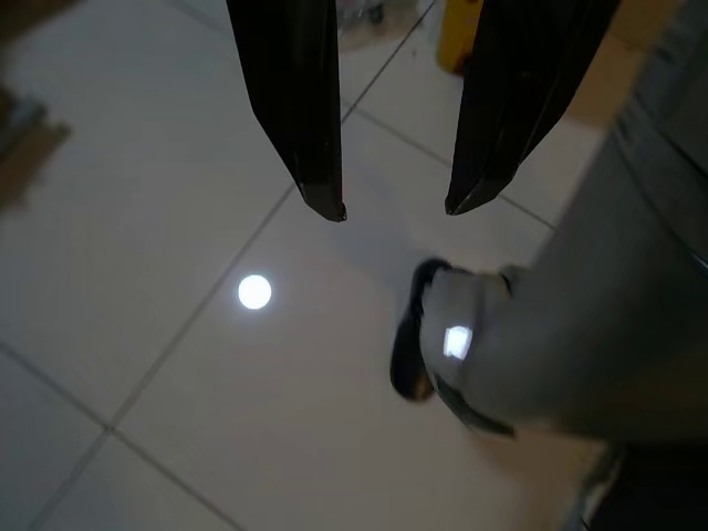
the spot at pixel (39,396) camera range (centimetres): 59.3
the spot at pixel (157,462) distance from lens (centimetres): 57.6
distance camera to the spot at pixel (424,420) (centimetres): 58.8
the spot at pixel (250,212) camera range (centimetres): 63.8
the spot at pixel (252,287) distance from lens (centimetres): 62.5
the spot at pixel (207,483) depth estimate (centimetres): 56.3
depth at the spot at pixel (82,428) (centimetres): 58.3
